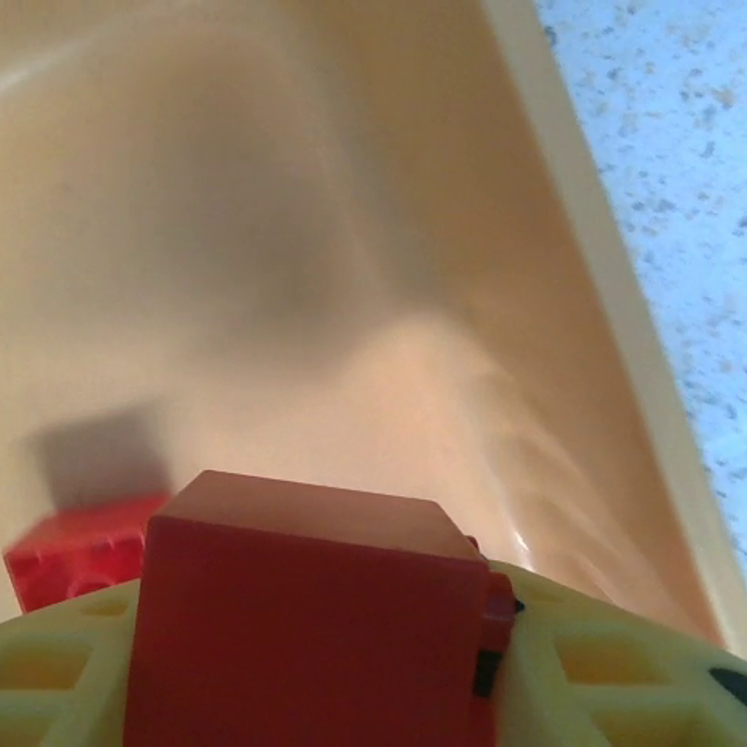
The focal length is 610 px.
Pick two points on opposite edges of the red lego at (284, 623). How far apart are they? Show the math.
Physical size ≈ 4.0 cm
Endpoints: (140, 604), (501, 652)
Size in the image = √((501 − 140)² + (652 − 604)²) = 364 px
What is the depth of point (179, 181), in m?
0.132
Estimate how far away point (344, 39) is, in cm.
12.2
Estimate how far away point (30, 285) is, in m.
0.138
